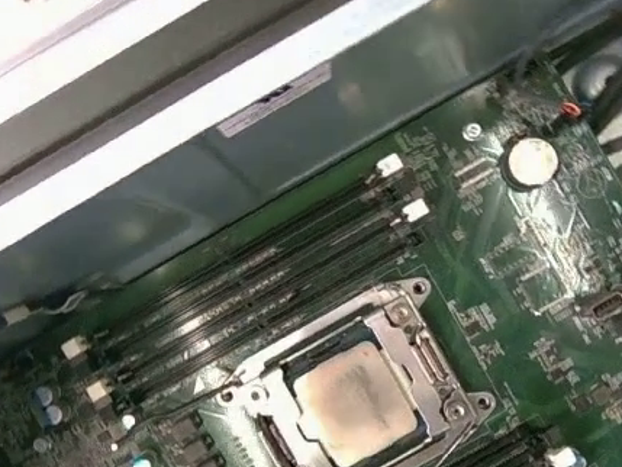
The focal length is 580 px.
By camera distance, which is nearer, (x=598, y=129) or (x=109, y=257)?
(x=109, y=257)

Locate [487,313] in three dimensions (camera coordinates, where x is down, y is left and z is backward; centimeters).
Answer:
(3.4, -7.5, -24.0)

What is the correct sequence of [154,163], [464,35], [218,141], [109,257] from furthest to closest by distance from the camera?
[109,257] > [464,35] > [218,141] > [154,163]

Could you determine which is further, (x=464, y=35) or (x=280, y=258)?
(x=280, y=258)

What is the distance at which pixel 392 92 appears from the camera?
0.192 metres

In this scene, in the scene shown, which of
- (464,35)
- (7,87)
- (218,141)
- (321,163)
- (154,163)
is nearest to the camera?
(154,163)

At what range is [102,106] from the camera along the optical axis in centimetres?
9.8

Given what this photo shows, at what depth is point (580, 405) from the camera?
9.27 inches

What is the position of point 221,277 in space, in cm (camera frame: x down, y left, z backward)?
(1.9, 3.8, -24.5)

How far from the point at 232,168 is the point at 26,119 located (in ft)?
0.266

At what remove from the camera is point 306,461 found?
232 mm

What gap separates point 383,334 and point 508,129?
3.98 inches

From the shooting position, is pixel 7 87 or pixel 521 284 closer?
pixel 521 284

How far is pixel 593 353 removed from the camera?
237mm

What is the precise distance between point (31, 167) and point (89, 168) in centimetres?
1.0

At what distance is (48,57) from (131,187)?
0.176 meters

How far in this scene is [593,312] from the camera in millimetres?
226

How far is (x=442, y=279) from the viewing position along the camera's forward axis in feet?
0.795

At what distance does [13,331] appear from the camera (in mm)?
223

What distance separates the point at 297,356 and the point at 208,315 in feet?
0.138

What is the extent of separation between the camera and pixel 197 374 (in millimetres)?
244

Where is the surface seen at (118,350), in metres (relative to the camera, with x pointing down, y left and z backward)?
(0.050, 0.082, -0.242)

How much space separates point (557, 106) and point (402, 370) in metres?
0.129
